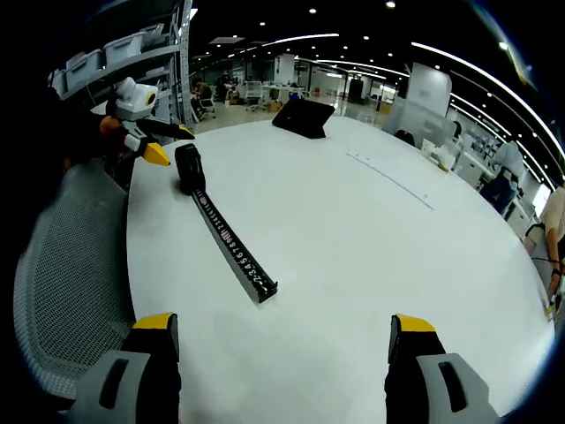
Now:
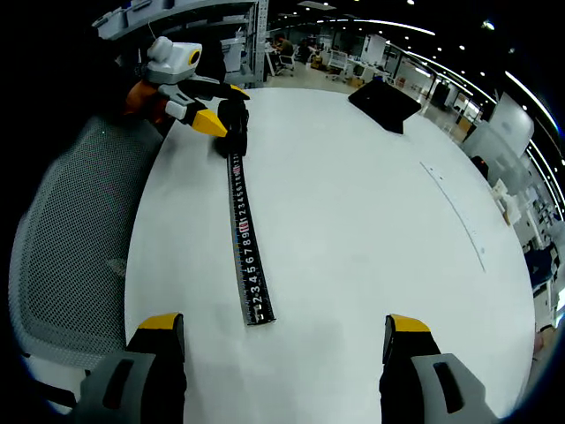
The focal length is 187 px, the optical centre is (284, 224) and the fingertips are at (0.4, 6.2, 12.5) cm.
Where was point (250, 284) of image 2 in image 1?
[259, 286]
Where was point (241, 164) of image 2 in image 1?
[206, 195]
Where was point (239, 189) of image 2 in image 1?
[211, 212]
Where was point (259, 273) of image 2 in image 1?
[261, 275]
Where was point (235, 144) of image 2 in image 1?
[195, 183]
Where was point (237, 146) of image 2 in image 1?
[197, 184]
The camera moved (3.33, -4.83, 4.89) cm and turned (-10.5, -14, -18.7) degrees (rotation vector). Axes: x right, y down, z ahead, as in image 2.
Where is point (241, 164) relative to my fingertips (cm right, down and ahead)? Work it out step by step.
Match in image 1: (206, 195)
Lens distortion: too large to triangulate
Depth: about 25.5 cm
Right of the camera: about -6.2 cm
Down from the camera: about -8.5 cm
From the fingertips = (right, down, depth) - fingertips = (-6.2, -8.5, 25.5) - (0.4, 6.2, 12.5) = (-6.6, -14.7, 13.0) cm
Between the fingers? no
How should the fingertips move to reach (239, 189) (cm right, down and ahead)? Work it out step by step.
Match in image 1: (211, 212)
Lens distortion: too large to triangulate
Depth: about 22.9 cm
Right of the camera = (x - centre x) * depth / focal length = (239 - 284) * 22.9 / 187 = -5.5 cm
Down from the camera = (y - centre y) * depth / focal length = (189 - 224) * 22.9 / 187 = -4.3 cm
From the fingertips = (right, down, depth) - fingertips = (-5.5, -4.3, 22.9) - (0.4, 6.2, 12.5) = (-5.9, -10.5, 10.4) cm
Between the fingers? no
